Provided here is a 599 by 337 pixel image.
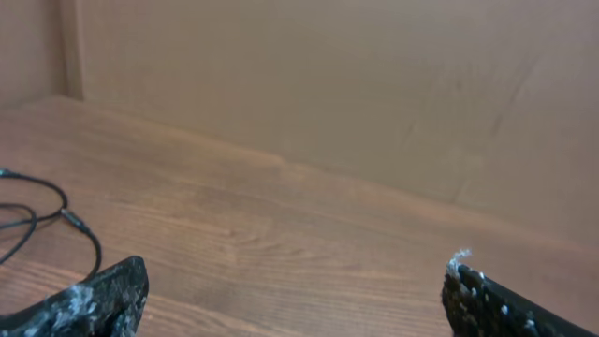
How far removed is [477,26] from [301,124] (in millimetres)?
343

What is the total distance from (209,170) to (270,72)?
0.704 ft

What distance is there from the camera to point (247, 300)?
0.332m

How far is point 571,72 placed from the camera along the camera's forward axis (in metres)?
0.508

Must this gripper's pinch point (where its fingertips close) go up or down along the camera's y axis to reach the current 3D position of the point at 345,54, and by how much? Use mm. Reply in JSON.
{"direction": "up", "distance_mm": 237}

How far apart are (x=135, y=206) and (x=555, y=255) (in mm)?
720

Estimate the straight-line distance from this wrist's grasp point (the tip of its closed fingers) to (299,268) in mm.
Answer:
307

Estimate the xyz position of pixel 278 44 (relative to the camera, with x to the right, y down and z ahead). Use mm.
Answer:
(-40, -224, 544)

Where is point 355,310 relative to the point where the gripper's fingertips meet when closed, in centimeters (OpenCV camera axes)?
(6.5, 13.1, 25.8)

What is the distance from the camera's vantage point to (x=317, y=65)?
0.552 m

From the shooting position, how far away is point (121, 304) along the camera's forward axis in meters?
0.082

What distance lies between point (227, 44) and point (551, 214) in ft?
2.429

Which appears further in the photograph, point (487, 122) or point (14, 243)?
point (487, 122)

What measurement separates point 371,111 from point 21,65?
0.655m

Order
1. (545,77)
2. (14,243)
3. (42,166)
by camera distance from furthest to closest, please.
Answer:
(545,77), (42,166), (14,243)

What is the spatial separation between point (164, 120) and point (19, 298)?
0.428m

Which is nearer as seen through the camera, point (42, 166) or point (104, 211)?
point (104, 211)

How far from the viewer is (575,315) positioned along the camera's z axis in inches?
16.92

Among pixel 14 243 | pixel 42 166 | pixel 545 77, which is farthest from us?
pixel 545 77

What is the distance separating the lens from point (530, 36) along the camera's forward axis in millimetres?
490

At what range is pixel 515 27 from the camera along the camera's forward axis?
0.487 m

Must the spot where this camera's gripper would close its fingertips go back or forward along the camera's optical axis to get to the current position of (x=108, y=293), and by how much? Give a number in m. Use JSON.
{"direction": "back", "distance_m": 0.019}

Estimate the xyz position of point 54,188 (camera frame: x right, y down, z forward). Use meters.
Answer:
(-0.332, 0.026, 0.406)

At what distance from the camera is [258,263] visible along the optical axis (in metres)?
0.379

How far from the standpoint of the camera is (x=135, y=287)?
0.088m

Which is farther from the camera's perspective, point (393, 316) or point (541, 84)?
point (541, 84)

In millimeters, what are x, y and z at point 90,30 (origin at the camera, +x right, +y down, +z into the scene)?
(-404, -267, 579)
